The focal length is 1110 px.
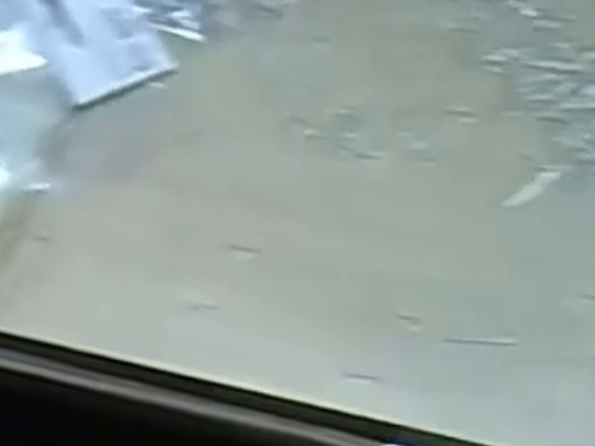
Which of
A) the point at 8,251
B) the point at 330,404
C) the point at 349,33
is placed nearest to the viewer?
the point at 330,404

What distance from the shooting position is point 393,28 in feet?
1.766

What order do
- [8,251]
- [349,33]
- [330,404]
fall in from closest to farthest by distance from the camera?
[330,404], [8,251], [349,33]

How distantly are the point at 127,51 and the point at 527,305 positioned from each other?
22.9 centimetres

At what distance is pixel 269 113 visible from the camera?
0.505m

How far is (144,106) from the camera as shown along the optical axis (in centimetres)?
51.4

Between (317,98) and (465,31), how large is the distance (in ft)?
0.275

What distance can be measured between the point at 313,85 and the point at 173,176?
0.267ft

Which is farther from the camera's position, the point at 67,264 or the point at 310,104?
the point at 310,104

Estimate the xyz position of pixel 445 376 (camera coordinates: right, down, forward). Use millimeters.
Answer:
(57, 59, 425)

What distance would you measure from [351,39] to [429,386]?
18.8cm

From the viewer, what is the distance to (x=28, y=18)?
543 millimetres

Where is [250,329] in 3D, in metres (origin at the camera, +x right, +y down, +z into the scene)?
(-0.019, 0.042, 0.437)

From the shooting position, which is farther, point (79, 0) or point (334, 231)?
point (79, 0)

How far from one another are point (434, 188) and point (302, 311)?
0.084 meters

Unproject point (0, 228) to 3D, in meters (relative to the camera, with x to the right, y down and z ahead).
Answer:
(-0.128, 0.002, 0.475)

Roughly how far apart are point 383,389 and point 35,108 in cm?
21.5

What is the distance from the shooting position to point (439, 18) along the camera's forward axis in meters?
0.540

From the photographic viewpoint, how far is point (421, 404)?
0.420m

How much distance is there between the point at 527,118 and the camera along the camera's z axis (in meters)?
0.499

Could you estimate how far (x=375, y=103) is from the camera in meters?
0.509

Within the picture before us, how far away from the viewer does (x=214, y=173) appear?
48.4cm

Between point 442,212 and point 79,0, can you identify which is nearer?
point 442,212
